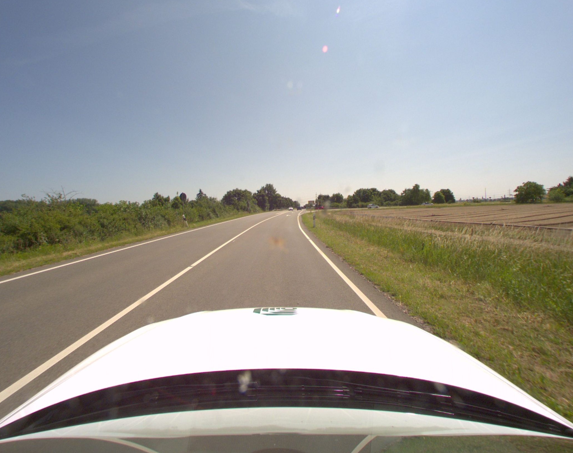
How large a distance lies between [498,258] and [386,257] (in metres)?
3.45

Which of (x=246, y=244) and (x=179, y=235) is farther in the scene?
(x=179, y=235)

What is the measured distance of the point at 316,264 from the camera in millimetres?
7148

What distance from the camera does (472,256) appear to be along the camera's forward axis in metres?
6.57

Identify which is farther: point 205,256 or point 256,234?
point 256,234

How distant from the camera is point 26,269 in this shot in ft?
22.2

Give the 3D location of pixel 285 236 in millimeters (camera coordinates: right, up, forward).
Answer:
(-81, -496, 13993)

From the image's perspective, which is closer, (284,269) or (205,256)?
(284,269)

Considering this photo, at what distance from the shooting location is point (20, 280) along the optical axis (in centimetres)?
552

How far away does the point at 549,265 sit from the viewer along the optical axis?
16.4 ft

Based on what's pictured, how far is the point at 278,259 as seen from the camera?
26.0 feet

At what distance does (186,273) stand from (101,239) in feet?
33.9

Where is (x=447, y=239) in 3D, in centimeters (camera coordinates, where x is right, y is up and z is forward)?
(467, -35, 817)

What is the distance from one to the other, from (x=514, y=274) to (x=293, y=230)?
1301 cm

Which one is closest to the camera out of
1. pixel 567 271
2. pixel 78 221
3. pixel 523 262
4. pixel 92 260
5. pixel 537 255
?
pixel 567 271

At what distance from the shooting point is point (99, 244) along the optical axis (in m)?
11.8

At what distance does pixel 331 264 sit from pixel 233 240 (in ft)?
21.2

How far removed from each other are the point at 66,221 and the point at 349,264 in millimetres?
12620

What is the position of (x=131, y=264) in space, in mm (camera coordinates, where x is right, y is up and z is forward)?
(-4241, -1022, 7184)

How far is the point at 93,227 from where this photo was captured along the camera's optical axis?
13.2m

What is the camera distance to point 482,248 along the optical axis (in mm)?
6309

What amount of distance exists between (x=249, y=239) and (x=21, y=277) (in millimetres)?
8428

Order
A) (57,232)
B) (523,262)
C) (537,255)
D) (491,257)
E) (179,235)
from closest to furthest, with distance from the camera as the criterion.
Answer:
(537,255) < (523,262) < (491,257) < (57,232) < (179,235)
